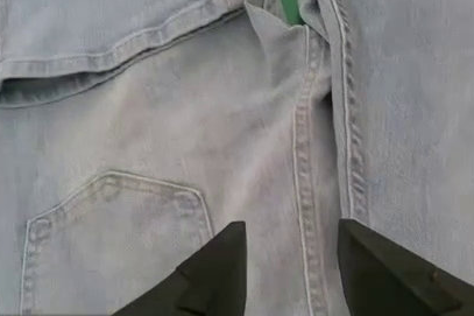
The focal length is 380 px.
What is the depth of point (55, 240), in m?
0.260
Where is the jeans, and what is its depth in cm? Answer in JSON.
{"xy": [414, 116], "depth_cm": 25.5}
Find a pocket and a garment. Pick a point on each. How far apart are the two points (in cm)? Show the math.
Pocket: pixel (108, 243), depth ≈ 25.0 cm
Garment: pixel (157, 132), depth ≈ 26.6 cm
Offset across the image ≈ 8.1 cm
Depth offset = 26.6 - 25.0 = 1.6 cm
Straight-line distance = sqrt(offset across the image^2 + depth offset^2) = sqrt(8.1^2 + 1.6^2) = 8.3 cm
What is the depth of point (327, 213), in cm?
23.8
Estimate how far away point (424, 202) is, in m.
0.246
